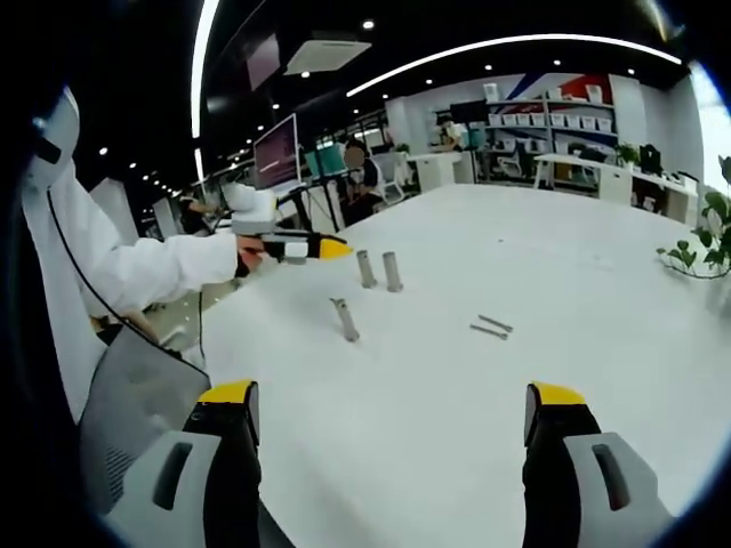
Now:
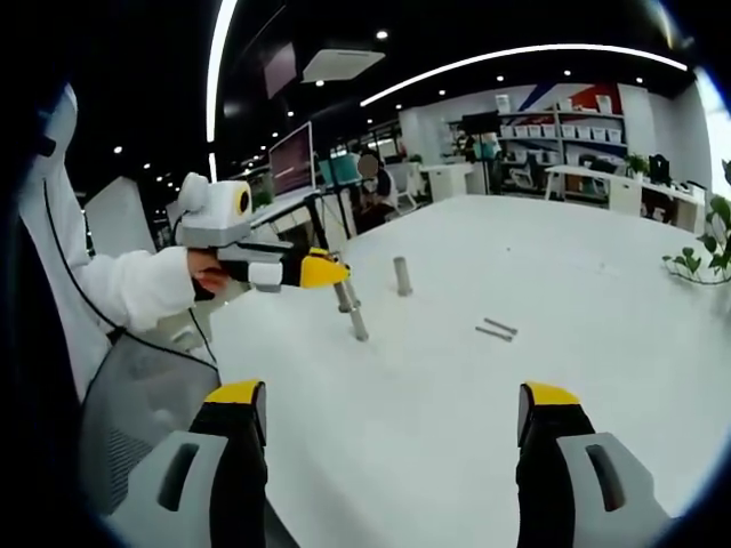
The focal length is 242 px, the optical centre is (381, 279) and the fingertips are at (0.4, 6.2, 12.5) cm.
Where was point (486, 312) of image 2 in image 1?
[479, 308]
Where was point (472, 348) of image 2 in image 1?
[466, 346]
